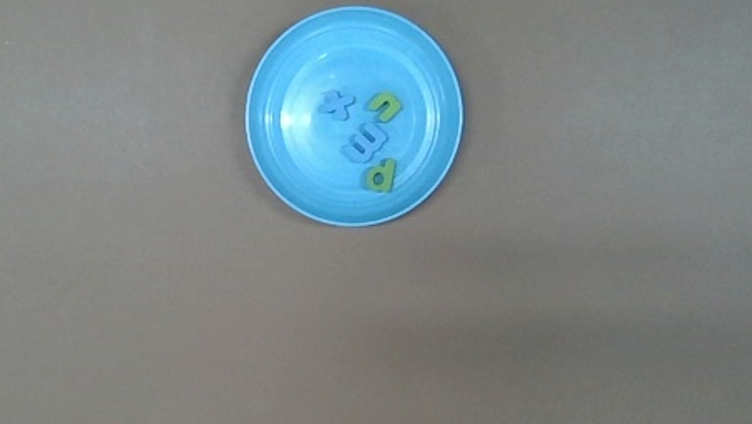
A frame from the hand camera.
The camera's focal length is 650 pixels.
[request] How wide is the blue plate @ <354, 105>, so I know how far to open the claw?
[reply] Something like 19.9 centimeters.
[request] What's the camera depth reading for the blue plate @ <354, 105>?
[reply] Roughly 60.9 centimeters.
